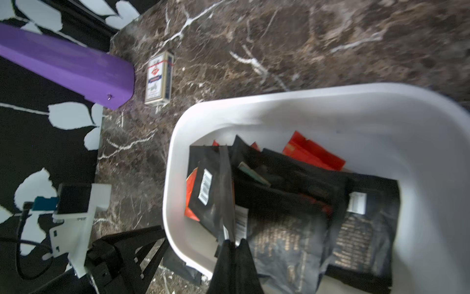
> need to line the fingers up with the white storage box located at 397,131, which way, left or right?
It's right for the white storage box located at 397,131.
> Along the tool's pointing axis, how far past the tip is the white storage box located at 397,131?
Around 6.6 cm forward.
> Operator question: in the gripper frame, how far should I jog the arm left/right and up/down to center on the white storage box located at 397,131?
The sideways and vertical offset from the gripper's axis to the white storage box located at 397,131 is 13.5 cm right and 4.0 cm up.
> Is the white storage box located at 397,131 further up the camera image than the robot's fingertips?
Yes.
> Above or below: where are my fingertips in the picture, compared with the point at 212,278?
The fingertips appear above the point at 212,278 in the picture.
